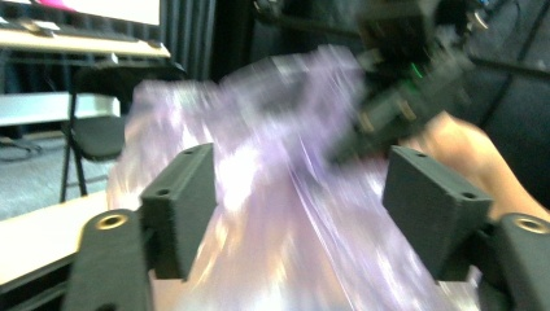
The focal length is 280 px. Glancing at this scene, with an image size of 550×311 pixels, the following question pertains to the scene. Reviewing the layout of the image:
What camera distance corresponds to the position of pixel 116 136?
1.179 metres

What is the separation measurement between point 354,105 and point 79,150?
117.1 centimetres

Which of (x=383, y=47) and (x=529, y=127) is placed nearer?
(x=383, y=47)

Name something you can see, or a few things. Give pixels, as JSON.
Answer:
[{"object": "bag", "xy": [273, 219]}]

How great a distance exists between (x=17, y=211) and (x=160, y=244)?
66.05 inches

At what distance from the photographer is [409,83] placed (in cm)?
16.3

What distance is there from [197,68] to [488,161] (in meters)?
2.092

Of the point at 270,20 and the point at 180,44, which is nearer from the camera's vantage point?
the point at 270,20

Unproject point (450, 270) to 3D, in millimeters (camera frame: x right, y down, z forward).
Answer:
(45, 29, 71)

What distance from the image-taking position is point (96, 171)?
159.0 cm

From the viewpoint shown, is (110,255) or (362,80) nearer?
(110,255)

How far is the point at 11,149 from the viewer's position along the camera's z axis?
1.684 meters

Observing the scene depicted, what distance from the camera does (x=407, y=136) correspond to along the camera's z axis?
16.1 cm

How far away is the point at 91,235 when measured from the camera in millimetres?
61

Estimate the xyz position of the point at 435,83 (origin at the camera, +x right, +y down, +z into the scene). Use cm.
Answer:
(8.9, -4.0, 15.5)

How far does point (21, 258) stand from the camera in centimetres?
40.6

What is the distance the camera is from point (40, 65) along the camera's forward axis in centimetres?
152.4

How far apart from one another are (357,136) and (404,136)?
0.028 metres
